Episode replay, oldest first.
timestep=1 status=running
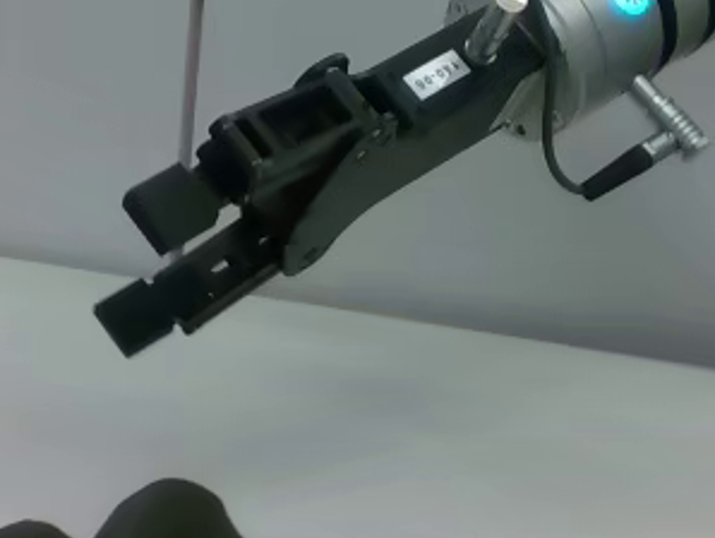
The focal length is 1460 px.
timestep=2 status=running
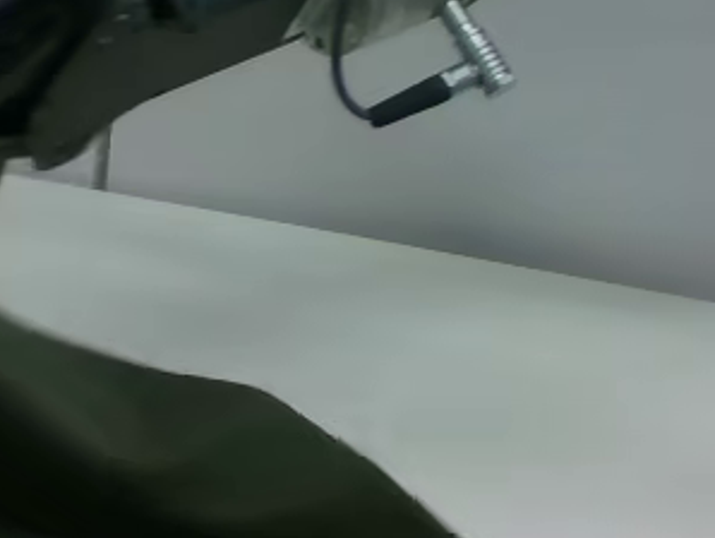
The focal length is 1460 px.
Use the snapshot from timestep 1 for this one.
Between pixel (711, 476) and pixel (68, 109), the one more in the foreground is pixel (711, 476).
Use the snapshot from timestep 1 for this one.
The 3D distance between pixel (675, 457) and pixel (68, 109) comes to 14.3 in.
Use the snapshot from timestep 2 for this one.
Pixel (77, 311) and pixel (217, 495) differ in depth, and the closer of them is pixel (217, 495).
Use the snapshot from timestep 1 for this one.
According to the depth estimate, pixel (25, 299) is 29.5 in from the camera.
